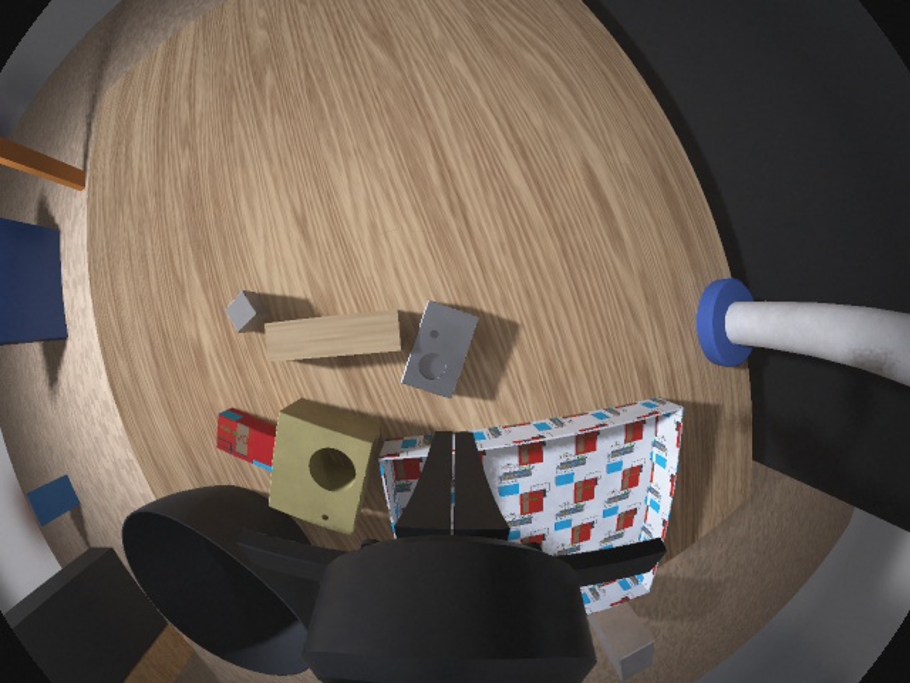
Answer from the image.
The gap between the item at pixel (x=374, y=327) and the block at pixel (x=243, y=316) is 1 centimeter.
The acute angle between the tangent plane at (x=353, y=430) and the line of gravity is 1°.
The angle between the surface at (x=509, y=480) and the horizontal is 0°.
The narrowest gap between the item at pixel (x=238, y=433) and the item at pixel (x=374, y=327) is 6 centimeters.
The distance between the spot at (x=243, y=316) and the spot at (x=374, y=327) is 10 centimeters.
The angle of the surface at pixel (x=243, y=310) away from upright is 89°.
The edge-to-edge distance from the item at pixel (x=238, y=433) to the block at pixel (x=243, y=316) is 7 centimeters.
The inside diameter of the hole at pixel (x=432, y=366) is 2 centimeters.
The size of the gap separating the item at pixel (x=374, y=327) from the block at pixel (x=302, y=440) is 3 centimeters.
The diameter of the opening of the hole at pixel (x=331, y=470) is 3 centimeters.
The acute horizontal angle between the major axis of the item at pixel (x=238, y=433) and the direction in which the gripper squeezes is 14°.
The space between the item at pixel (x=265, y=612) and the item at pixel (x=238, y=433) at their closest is 3 centimeters.
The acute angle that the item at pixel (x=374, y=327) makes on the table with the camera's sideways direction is 5°.
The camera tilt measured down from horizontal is 85°.
